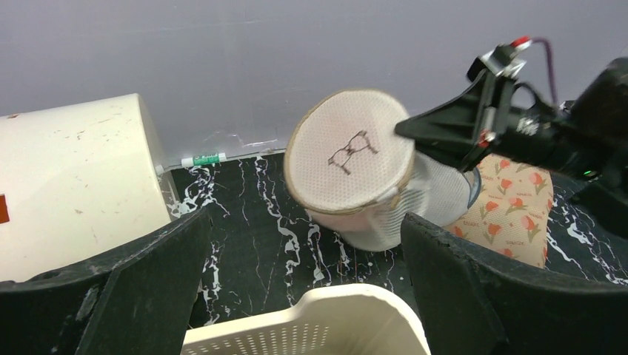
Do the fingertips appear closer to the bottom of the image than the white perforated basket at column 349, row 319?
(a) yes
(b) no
b
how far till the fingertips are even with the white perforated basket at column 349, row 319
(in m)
0.008 meters.
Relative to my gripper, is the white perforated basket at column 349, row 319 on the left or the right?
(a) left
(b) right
b
